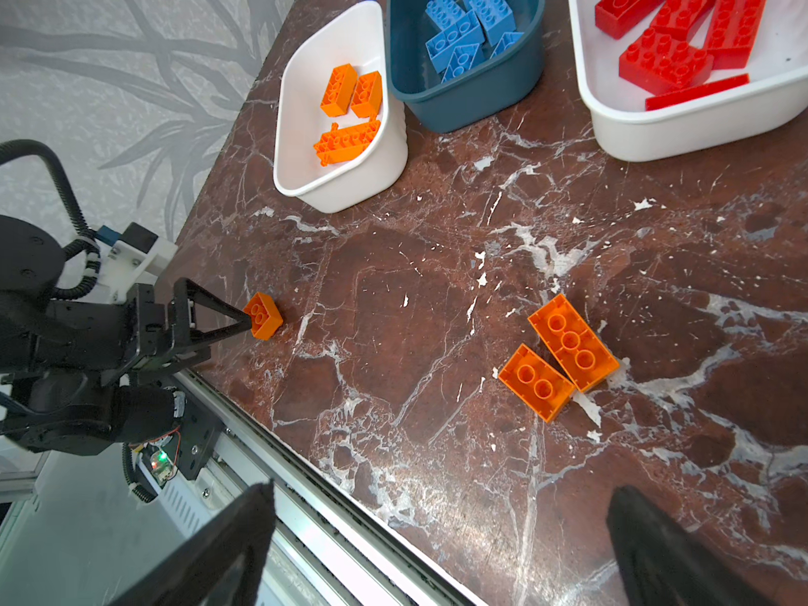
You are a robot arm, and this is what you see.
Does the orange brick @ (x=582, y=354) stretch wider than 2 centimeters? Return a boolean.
True
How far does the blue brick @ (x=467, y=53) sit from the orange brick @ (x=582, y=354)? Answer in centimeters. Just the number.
34.1
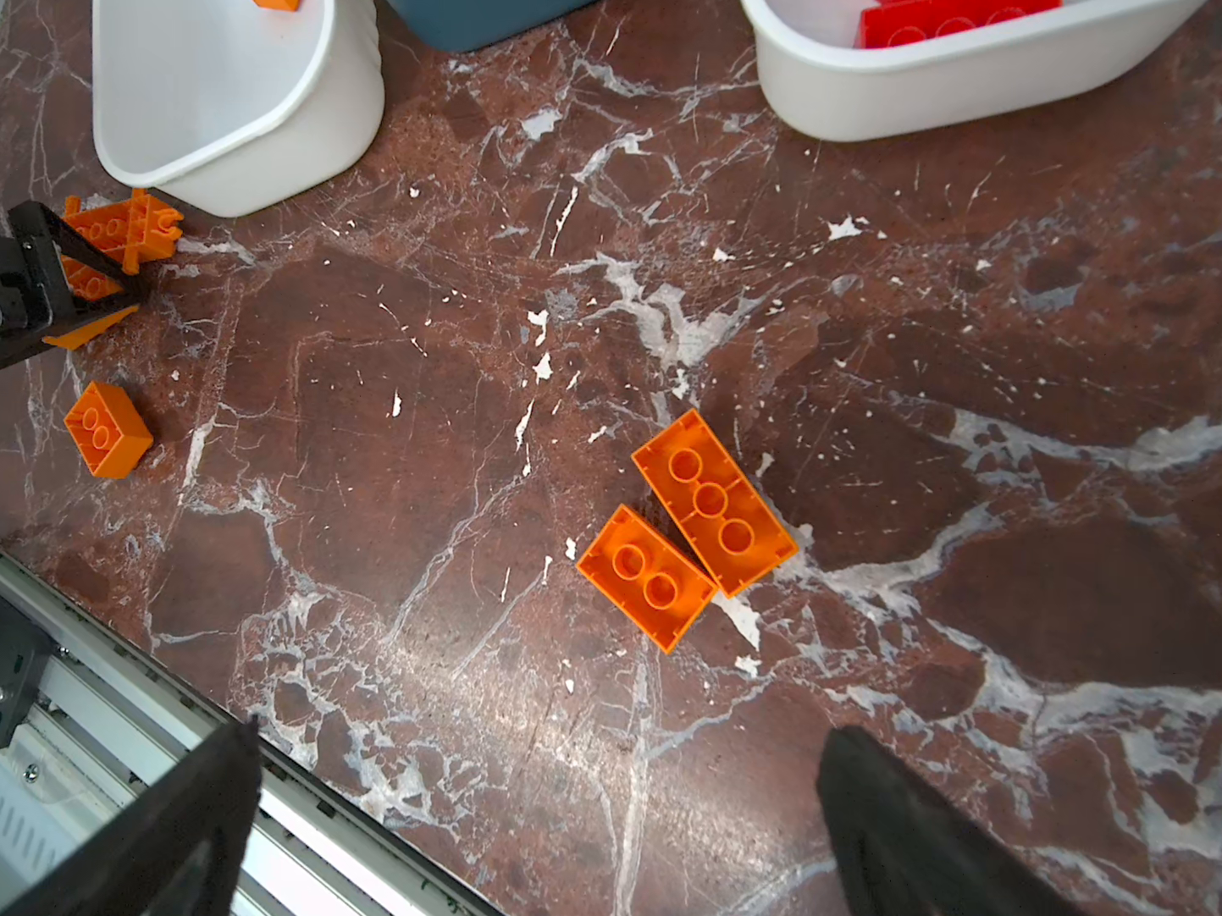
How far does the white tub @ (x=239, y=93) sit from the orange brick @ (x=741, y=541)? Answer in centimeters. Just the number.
40.1
